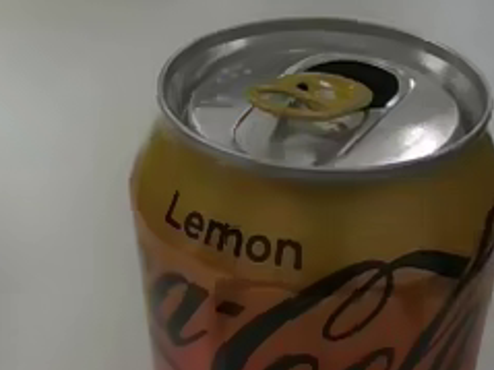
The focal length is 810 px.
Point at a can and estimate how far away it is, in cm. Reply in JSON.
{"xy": [319, 255], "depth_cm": 11.8}
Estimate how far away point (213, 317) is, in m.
0.129
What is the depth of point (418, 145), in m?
0.125
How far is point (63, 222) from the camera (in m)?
0.308
